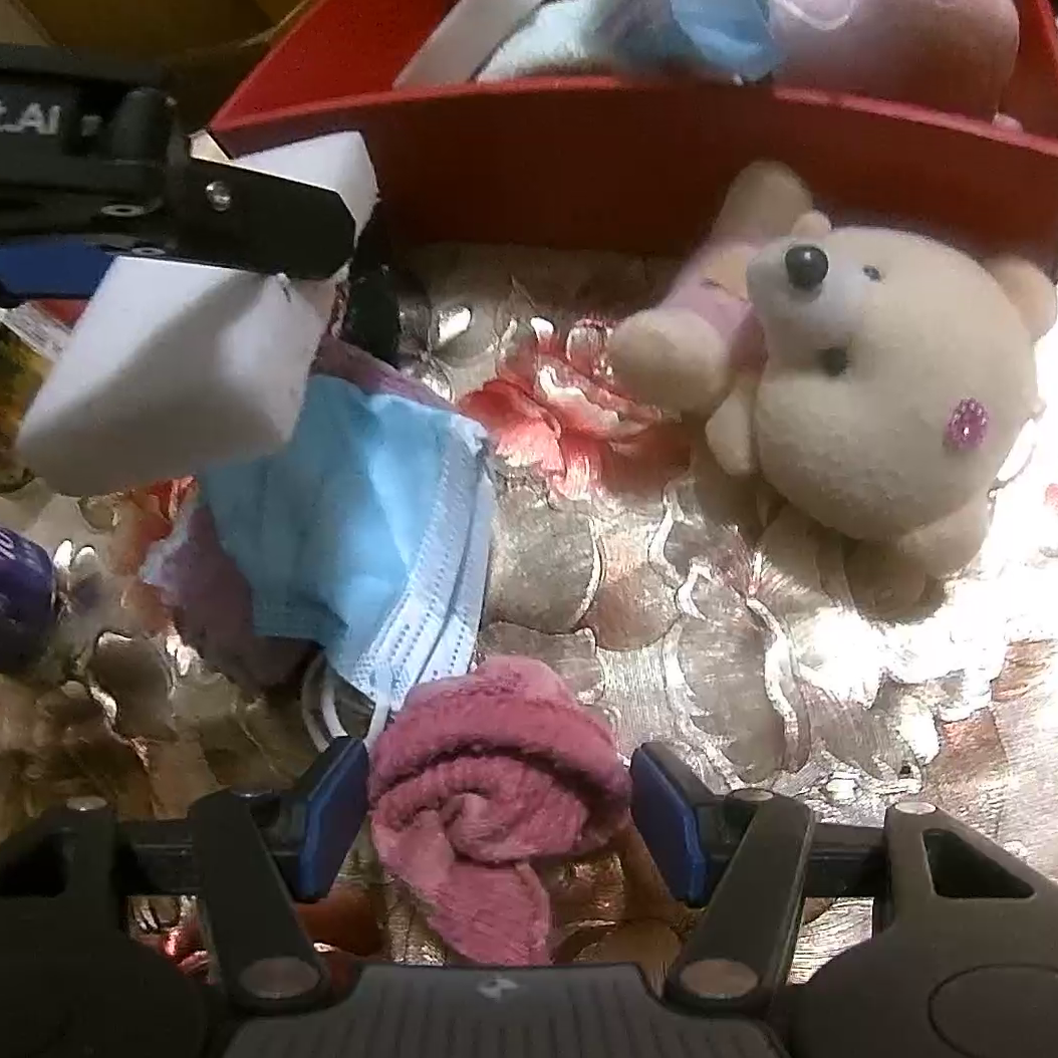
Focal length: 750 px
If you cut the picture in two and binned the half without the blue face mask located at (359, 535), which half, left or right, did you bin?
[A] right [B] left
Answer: A
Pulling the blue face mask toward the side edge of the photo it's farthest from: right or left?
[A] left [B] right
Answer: B
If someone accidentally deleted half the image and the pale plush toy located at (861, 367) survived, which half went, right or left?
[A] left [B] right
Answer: A
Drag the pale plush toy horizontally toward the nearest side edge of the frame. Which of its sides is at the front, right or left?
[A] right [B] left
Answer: A
